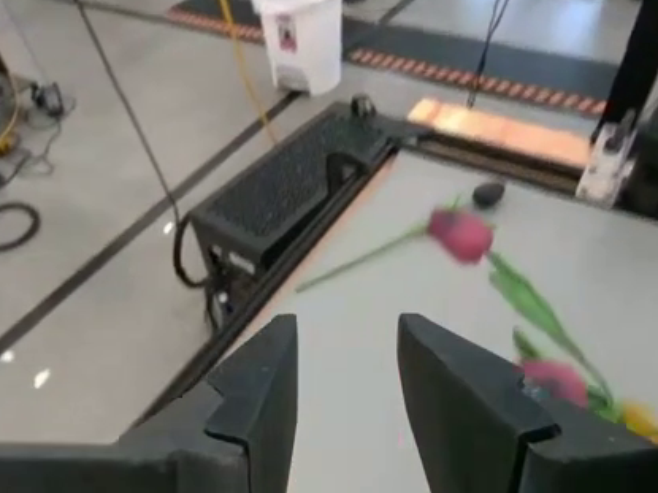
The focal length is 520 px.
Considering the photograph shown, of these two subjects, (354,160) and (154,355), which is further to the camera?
(154,355)

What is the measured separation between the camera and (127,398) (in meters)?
1.492

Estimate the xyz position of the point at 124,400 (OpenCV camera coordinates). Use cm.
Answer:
(-61.3, 46.1, 149.2)

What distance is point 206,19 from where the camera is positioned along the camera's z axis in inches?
138.07

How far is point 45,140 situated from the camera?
254.4 centimetres

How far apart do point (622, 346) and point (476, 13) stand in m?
3.103

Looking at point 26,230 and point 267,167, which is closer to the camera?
point 267,167

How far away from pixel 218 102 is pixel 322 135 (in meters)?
1.511

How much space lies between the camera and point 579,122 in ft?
7.640

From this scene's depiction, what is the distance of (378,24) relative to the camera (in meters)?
3.197

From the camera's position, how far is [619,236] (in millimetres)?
693

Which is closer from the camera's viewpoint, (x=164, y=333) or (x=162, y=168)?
(x=164, y=333)

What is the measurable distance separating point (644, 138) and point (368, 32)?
9.039ft

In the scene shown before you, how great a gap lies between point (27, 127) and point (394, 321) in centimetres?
272.5

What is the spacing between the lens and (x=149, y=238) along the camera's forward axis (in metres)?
1.986

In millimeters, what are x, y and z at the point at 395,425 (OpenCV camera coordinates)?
(68, 184, 528)

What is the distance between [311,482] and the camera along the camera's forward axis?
1.608ft
